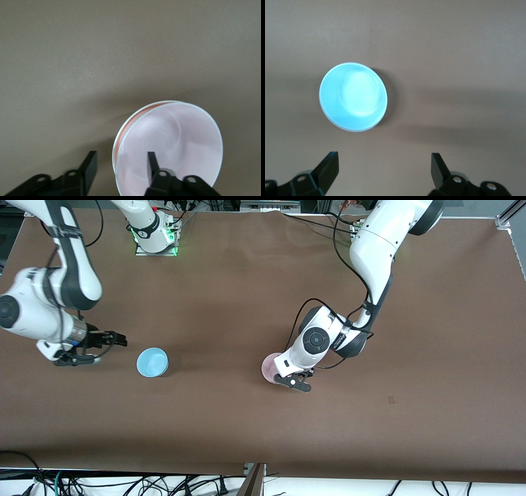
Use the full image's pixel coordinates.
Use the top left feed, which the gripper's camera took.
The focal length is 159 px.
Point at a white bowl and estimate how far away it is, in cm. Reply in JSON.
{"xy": [115, 148], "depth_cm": 18.9}
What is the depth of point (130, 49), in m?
0.203
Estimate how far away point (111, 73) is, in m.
0.203
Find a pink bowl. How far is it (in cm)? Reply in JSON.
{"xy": [179, 138], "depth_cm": 21.3}
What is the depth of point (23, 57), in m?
0.190
